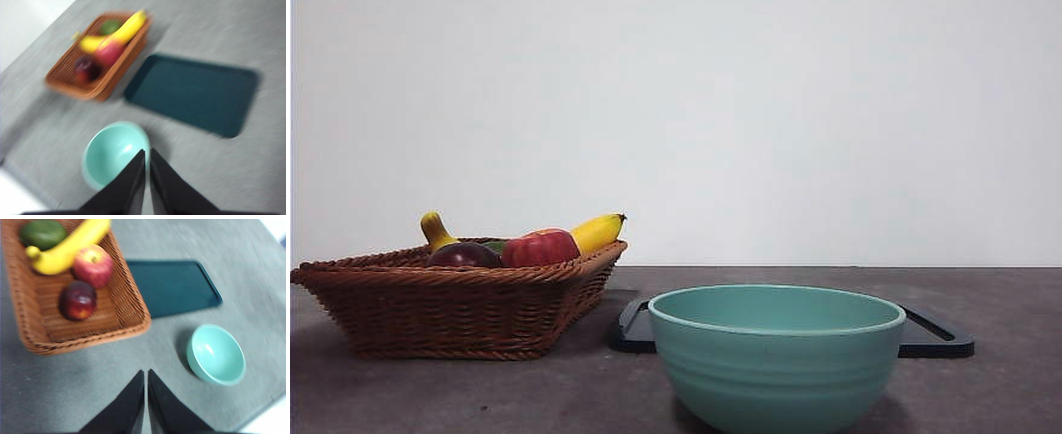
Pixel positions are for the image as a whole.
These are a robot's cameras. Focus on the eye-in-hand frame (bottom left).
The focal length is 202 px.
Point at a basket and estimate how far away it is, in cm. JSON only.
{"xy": [130, 308], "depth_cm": 37.7}
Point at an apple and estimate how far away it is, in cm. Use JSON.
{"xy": [93, 265], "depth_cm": 34.9}
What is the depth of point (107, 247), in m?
0.422
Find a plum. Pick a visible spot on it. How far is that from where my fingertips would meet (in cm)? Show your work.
Where the fingertips would meet: at (147, 375), depth ≈ 12.3 cm
Plum: at (78, 299), depth ≈ 31.2 cm
Ahead = object depth - fingertip depth = 31.2 - 12.3 = 18.9 cm
Right of the fingertips ≈ -10.5 cm
Down from the fingertips ≈ -7.1 cm
Straight-line distance = √(ahead² + right² + down²) = √(18.9² + (-10.5)² + (-7.1)²) = 22.8 cm
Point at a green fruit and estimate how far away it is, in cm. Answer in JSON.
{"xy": [43, 232], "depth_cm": 36.1}
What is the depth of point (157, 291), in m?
0.481
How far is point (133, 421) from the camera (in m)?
0.082
